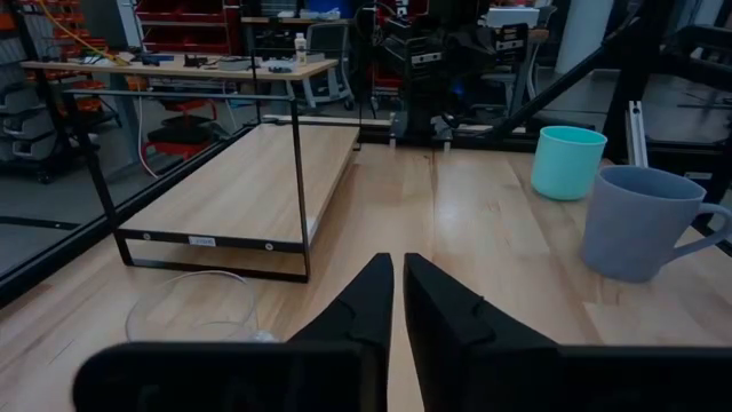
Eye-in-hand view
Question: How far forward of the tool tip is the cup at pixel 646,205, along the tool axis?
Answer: 9.0 in

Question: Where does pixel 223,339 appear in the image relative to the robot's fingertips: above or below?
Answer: below

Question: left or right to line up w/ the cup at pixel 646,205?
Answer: right

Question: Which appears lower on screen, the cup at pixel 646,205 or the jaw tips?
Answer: the jaw tips

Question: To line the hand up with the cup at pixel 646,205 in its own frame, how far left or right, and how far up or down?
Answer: right 9.8 in, then down 2.3 in

